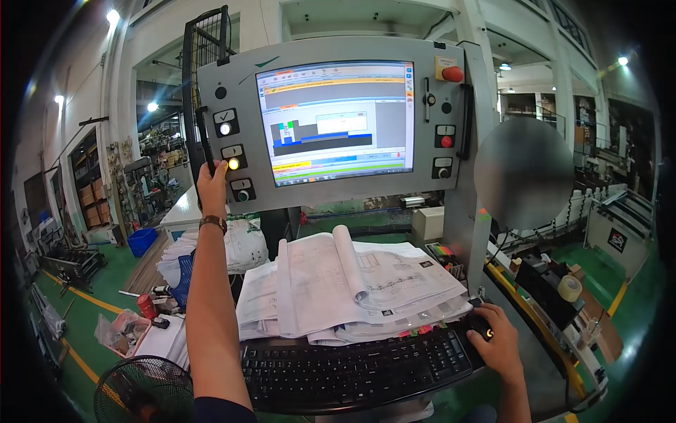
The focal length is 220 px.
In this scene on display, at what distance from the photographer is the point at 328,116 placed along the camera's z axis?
0.436 meters

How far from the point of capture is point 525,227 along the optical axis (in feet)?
6.283

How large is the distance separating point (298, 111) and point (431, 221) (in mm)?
1321

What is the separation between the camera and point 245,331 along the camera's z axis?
0.395 meters

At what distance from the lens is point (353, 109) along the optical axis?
1.418ft

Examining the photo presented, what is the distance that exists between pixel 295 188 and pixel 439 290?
433 mm

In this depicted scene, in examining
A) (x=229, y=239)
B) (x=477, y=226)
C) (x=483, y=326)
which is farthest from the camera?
(x=229, y=239)

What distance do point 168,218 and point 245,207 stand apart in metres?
1.772

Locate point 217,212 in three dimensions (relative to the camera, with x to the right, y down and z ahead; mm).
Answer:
(-245, -3, 371)

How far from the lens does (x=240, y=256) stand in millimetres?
700

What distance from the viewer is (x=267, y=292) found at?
1.631 feet

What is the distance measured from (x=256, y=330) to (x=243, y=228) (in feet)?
1.413

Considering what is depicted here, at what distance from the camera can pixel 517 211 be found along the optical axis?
1.950 metres

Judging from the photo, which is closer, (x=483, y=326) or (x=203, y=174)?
(x=483, y=326)

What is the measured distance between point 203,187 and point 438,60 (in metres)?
0.583

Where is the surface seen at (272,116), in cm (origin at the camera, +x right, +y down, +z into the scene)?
(-15.5, -20.9, 41.9)

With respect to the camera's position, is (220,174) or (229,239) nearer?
(220,174)

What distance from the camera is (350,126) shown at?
0.451 meters

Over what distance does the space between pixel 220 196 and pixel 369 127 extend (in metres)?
0.347

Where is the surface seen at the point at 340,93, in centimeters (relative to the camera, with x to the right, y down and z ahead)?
(-0.6, -25.4, 41.2)

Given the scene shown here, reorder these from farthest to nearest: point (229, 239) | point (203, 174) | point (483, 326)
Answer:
point (229, 239), point (203, 174), point (483, 326)

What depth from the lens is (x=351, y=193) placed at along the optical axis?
528 millimetres

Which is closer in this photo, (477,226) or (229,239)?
(477,226)
